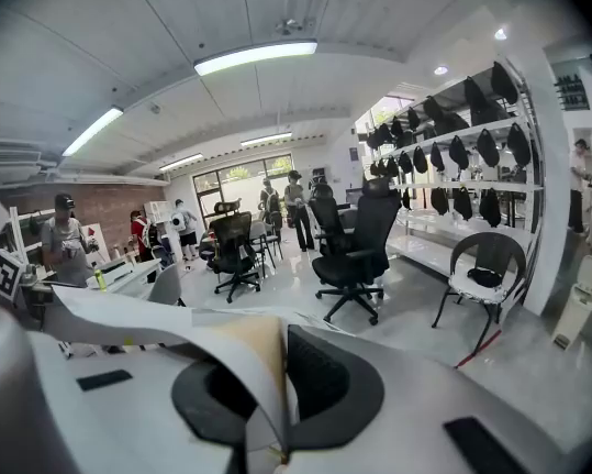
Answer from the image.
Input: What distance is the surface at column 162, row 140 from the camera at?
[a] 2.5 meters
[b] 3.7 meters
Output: a
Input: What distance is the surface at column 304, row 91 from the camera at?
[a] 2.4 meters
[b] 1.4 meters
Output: a
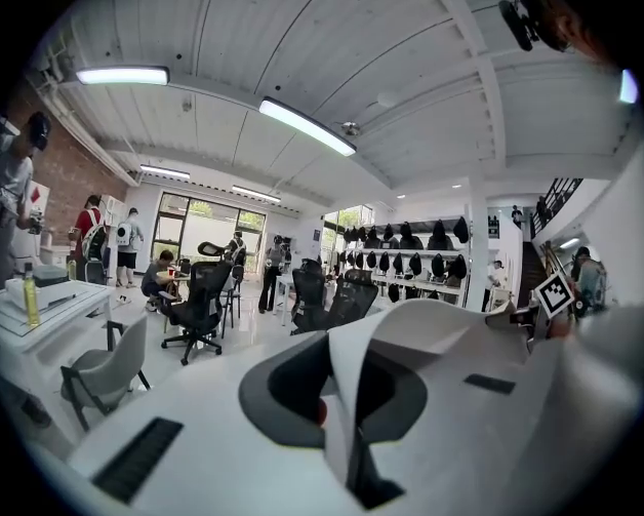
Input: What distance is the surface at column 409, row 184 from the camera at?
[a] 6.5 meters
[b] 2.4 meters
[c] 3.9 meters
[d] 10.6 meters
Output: b
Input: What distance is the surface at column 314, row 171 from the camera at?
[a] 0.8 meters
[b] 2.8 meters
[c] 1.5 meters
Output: b
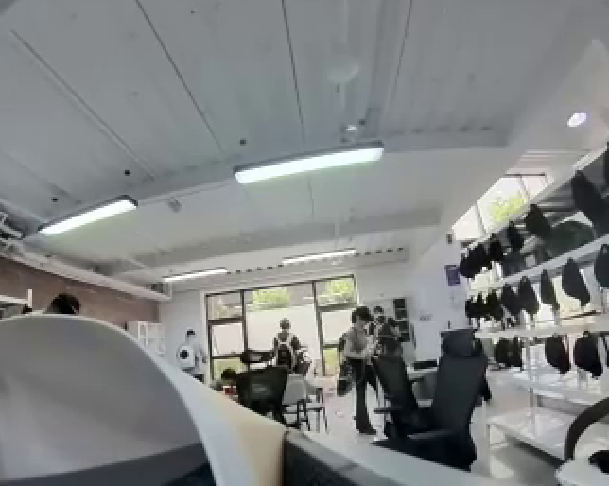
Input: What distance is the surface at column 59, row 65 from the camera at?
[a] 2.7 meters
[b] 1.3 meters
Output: b
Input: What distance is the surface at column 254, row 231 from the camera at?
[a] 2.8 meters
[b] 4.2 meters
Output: b
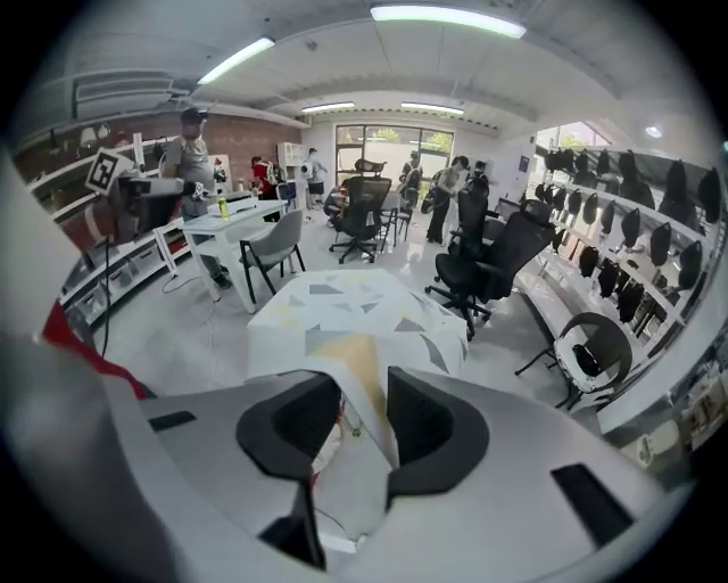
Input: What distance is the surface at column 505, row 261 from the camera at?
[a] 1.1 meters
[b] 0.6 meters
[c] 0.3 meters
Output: a
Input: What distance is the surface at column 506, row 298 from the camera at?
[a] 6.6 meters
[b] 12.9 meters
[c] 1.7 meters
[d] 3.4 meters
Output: c
